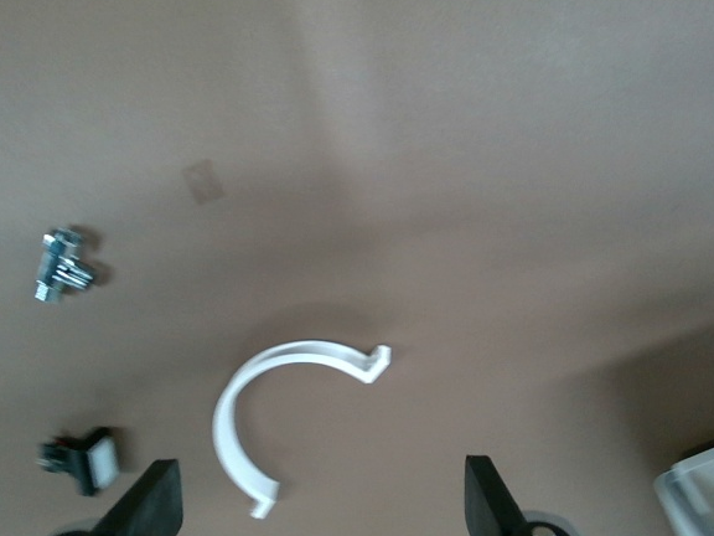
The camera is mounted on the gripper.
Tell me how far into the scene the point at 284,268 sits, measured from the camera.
About 37.6 centimeters.
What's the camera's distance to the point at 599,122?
About 34.2 centimeters.
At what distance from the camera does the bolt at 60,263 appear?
About 36.5 centimeters.
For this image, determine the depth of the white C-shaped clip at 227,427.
About 41.3 centimeters.
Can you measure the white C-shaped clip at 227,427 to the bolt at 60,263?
About 18.9 centimeters.
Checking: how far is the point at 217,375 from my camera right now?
About 40.5 centimeters.
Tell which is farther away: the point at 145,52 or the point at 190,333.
The point at 190,333.
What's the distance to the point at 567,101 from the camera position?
About 33.8 centimeters.
